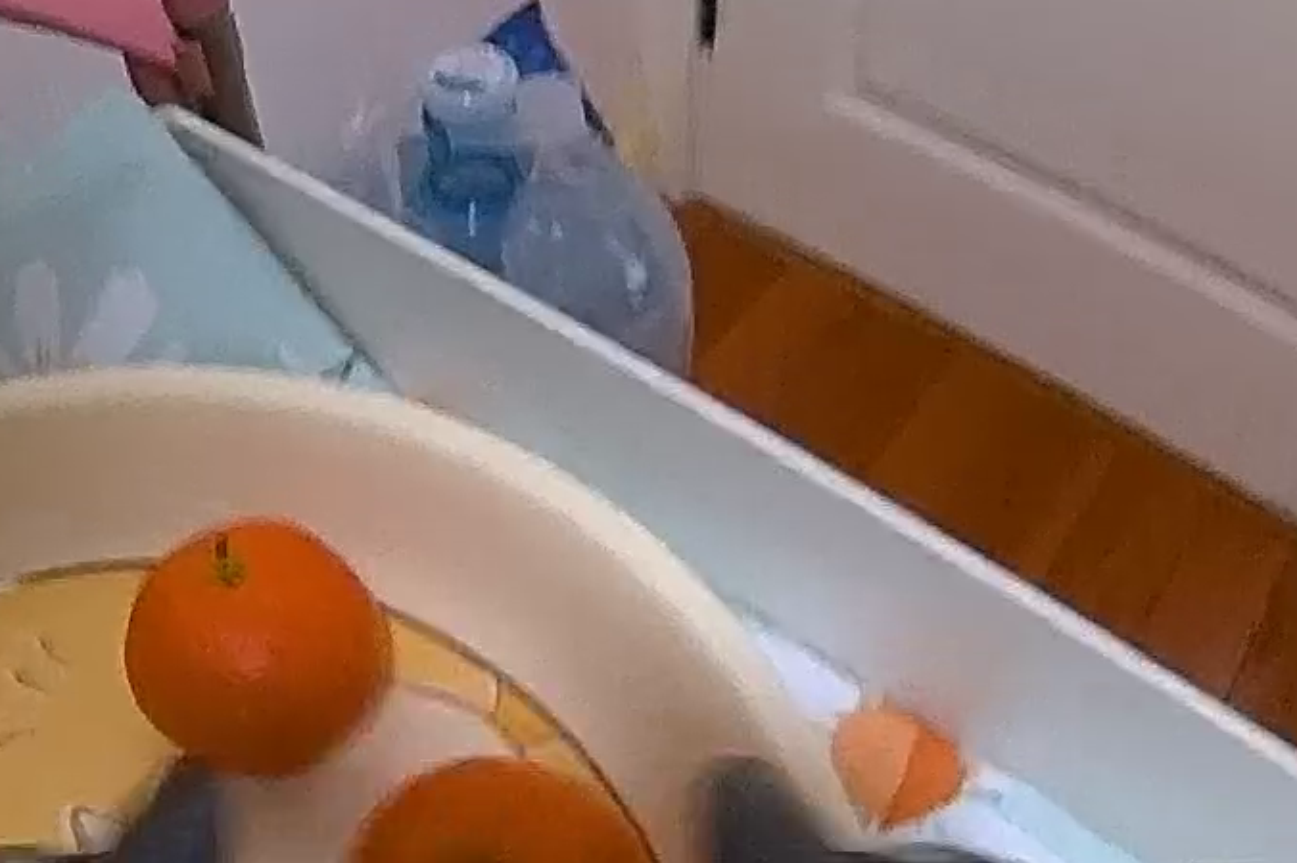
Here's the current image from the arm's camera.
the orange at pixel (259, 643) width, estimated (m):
0.035
